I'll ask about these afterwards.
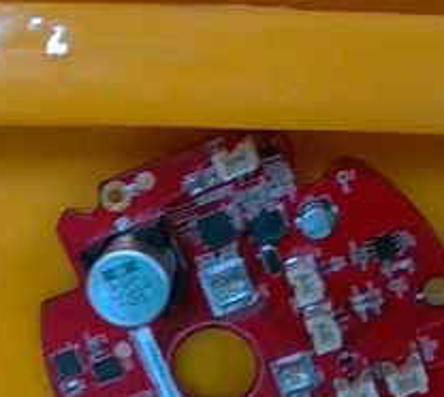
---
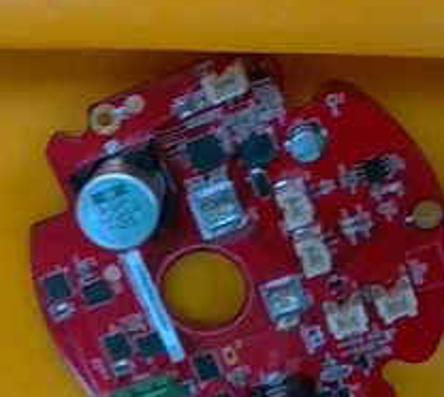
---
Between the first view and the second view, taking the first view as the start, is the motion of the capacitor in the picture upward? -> yes
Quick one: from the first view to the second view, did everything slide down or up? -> up
